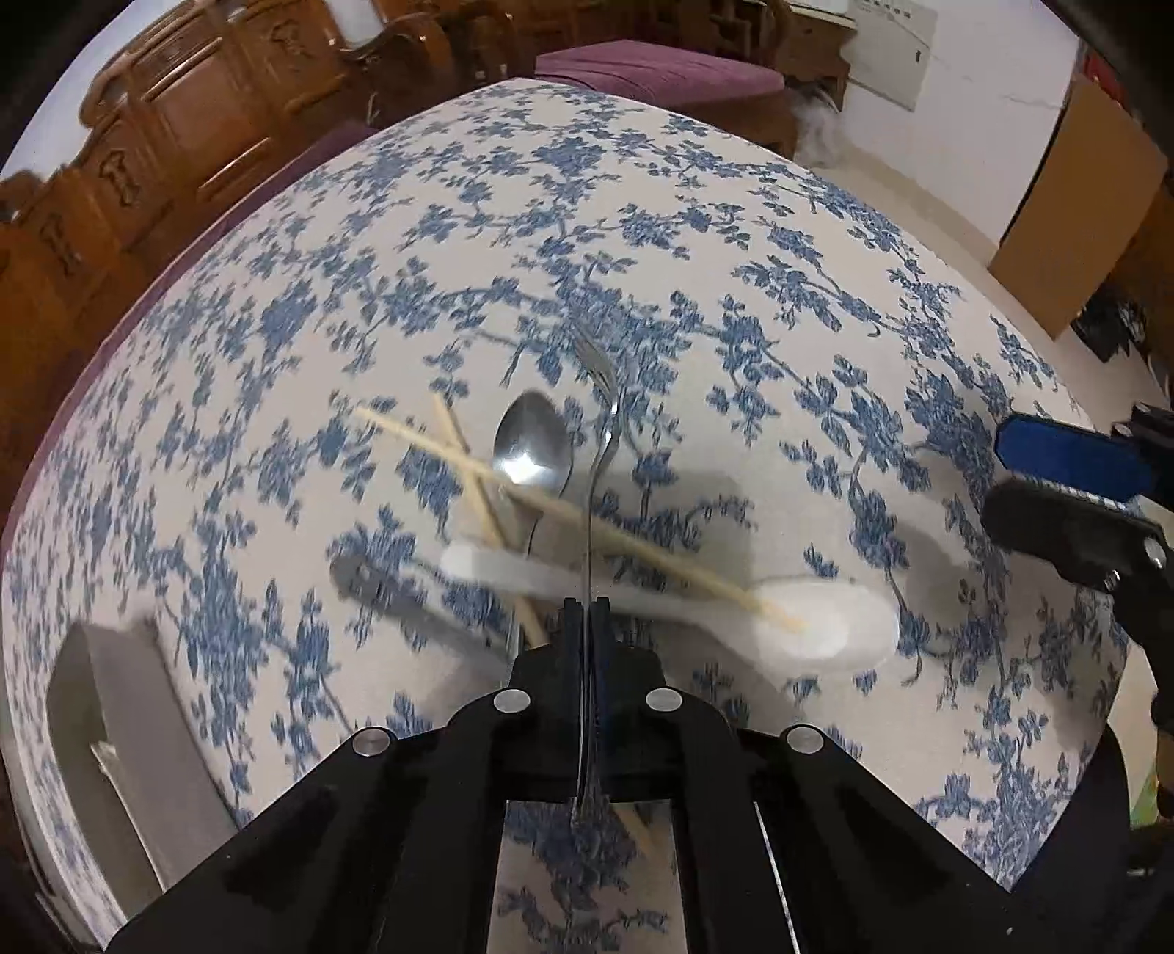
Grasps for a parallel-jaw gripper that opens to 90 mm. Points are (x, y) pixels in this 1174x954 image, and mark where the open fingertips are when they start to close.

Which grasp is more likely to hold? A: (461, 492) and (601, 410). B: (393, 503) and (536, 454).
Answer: A

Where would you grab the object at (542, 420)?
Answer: [[476, 452], [603, 453]]

